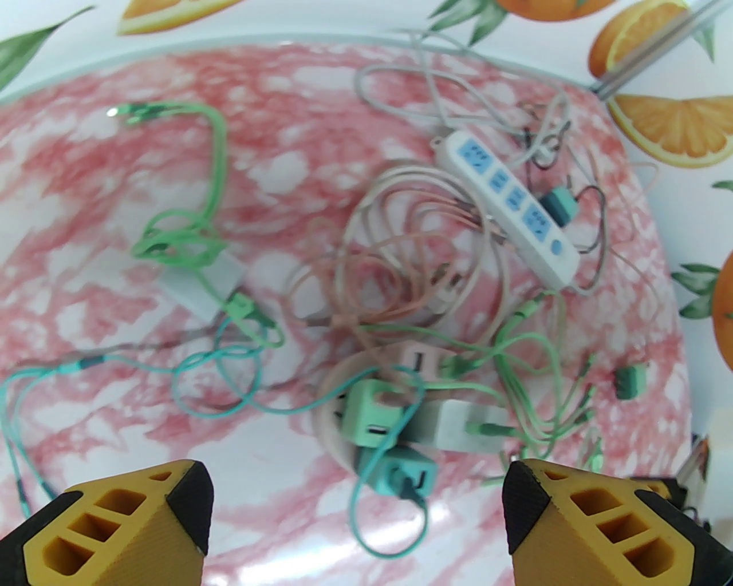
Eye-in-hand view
<question>With zero at the image's left edge, would a horizontal ruler reading at the light green cube plug located at column 366, row 418 exceed one at the white power strip?</question>
<answer>no</answer>
<question>If a vertical crop line were drawn between the light green cube plug located at column 366, row 418 and the white power strip, which side, left or right, should you keep to retain the light green cube plug located at column 366, row 418?</question>
<answer>left</answer>
<question>If the white power strip and the white adapter block located at column 452, row 427 were towed in a line straight toward the camera, would the white adapter block located at column 452, row 427 be in front?</question>
<answer>yes</answer>
